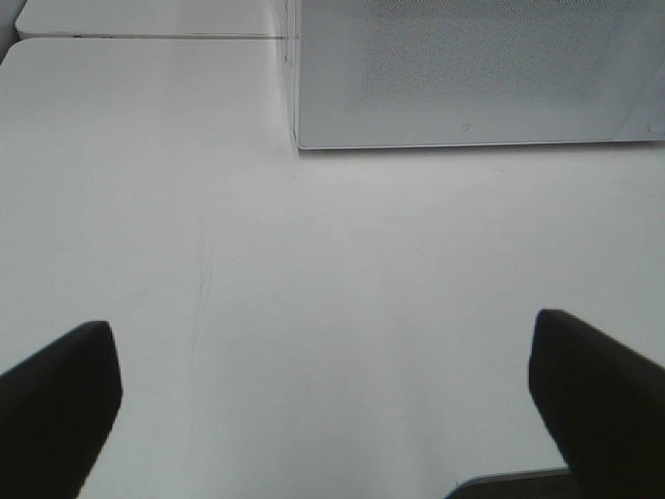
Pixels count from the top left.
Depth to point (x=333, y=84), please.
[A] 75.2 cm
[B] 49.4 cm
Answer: B
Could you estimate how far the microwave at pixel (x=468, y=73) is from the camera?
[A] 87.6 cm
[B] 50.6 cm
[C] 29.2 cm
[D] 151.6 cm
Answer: B
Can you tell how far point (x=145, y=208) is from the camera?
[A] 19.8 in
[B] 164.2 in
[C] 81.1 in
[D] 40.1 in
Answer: A
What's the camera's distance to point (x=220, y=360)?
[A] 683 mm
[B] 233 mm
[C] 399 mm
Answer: C
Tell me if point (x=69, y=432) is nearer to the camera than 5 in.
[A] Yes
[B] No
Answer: A
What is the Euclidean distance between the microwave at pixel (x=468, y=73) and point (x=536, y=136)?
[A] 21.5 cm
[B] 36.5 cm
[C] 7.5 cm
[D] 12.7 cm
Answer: D
